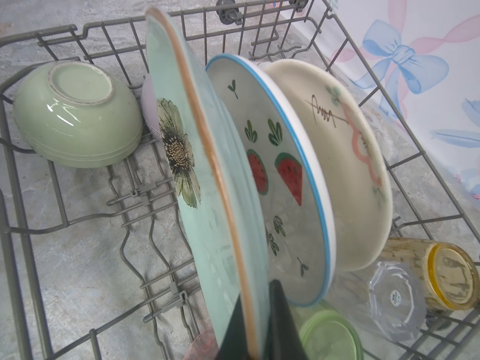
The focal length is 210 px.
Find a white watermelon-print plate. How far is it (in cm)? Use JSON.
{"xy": [285, 195], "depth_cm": 16.0}
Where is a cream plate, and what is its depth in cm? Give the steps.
Location: (351, 165)
Opposite edges: (302, 61), (376, 258)
Apparent span = sqrt((376 - 302)^2 + (258 - 61)^2) = 210 px
Physical span ≈ 14.5 cm
Depth = focal length * physical span / apparent span = 210 * 14.5 / 210 = 14.5 cm
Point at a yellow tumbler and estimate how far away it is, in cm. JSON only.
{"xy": [442, 277], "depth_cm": 22.3}
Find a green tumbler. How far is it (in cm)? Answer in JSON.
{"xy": [331, 335], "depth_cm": 18.0}
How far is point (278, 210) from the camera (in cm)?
17.8
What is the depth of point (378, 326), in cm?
19.0
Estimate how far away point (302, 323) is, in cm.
18.0
